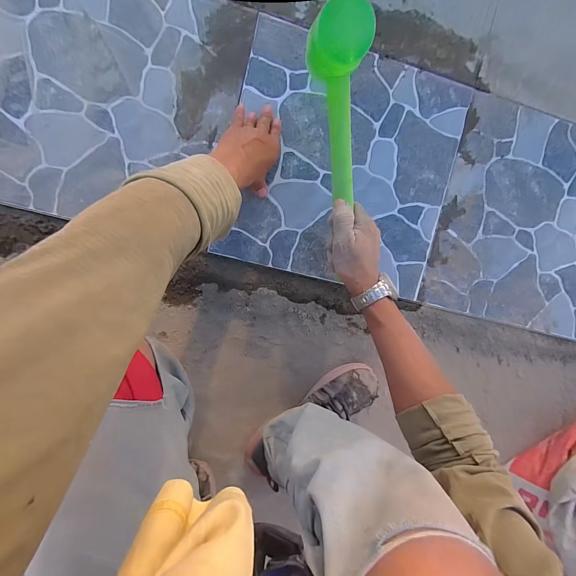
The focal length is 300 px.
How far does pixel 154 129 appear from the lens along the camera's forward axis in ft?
1.641

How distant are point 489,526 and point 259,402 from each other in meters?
0.427

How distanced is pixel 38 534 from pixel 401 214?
584mm

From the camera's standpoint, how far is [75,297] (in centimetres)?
14.9

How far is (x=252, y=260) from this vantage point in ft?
1.764

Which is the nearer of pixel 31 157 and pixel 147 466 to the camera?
pixel 147 466

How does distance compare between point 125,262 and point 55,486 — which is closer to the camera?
point 55,486

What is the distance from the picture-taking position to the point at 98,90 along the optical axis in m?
0.482

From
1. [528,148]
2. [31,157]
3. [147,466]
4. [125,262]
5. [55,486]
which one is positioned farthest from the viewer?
[528,148]

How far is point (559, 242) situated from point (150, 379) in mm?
764

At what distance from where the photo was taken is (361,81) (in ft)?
1.713

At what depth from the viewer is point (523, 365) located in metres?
0.645

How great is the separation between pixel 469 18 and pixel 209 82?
18.49 inches

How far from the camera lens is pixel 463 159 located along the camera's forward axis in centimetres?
55.6

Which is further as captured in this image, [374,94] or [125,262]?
[374,94]

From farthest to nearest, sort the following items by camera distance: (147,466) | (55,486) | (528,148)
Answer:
(528,148), (147,466), (55,486)

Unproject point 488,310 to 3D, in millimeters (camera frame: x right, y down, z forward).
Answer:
(397, 46, 594)

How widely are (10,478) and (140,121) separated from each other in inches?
21.21

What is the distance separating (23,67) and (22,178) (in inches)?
6.60

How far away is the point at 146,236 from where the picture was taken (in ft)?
0.660

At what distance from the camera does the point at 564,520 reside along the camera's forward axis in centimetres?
53.5

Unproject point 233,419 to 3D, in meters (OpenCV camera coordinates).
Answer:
(-0.108, 0.262, 0.597)

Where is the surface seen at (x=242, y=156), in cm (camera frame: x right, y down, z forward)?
(-5.8, -16.5, 38.0)
